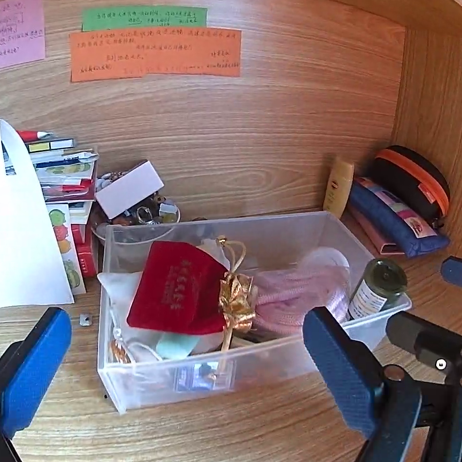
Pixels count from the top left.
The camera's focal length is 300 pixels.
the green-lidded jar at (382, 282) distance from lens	8 inches
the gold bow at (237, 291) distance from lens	8 inches
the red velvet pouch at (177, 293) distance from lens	8 inches
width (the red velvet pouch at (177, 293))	2 inches
